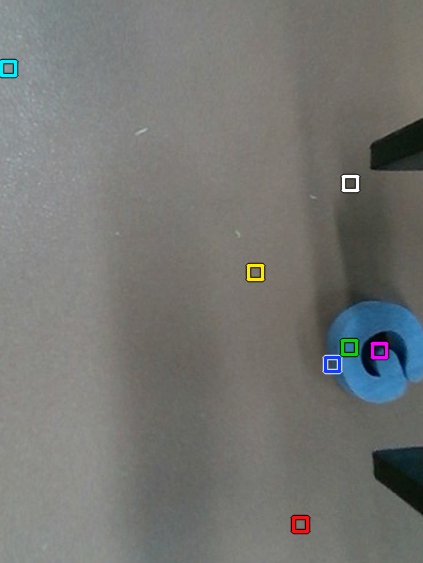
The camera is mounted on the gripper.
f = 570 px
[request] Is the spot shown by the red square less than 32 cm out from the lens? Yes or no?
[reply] Yes
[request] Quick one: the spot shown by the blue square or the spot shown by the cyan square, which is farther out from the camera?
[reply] spot shown by the blue square
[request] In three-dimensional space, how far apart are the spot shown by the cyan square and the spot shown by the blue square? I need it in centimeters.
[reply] 13.4
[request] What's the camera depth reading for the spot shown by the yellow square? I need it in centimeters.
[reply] 17.9
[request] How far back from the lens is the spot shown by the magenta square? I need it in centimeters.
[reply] 18.4
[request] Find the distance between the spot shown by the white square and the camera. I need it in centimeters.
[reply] 18.6
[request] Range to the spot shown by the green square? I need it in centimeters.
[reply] 18.0
